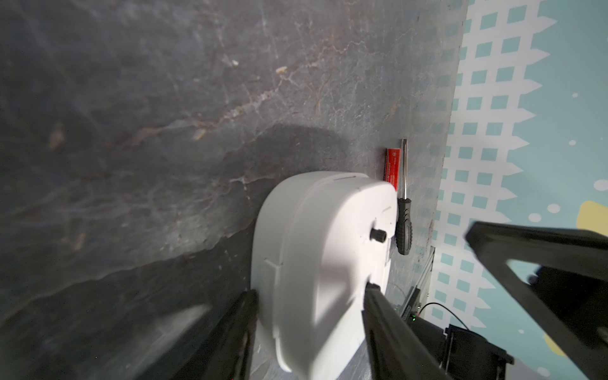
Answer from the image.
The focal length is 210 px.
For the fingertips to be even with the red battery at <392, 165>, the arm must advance 5.3 in.
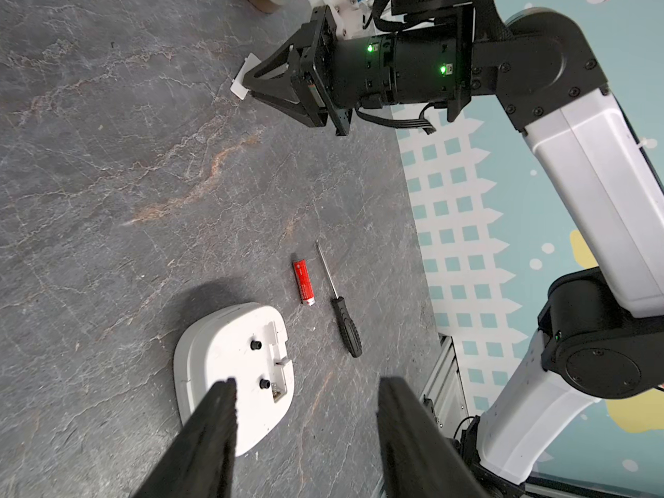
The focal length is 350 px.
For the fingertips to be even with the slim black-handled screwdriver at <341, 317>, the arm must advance 10.4 in.
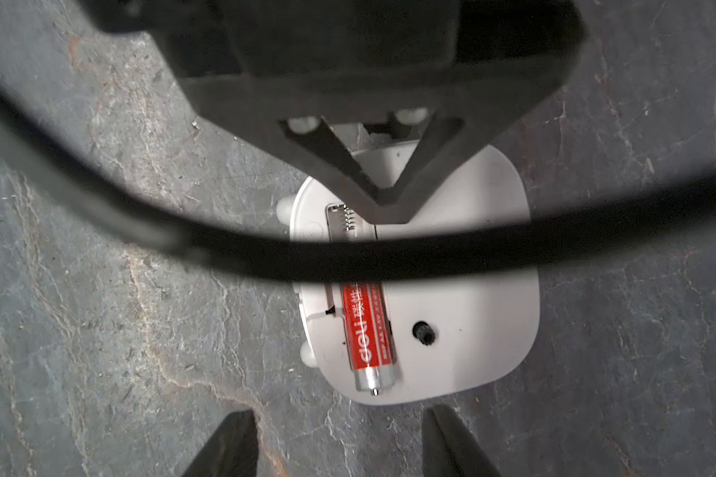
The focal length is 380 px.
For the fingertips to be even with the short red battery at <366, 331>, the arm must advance 1.7 in.
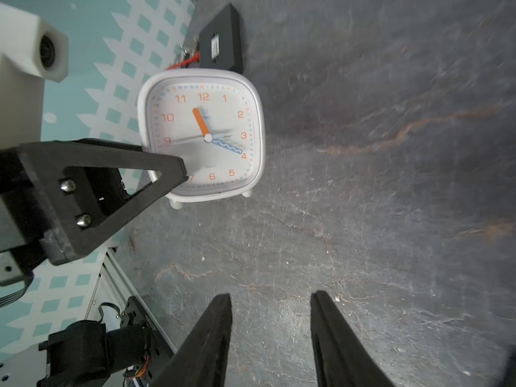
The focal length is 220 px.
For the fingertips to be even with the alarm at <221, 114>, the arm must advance 5.1 in.
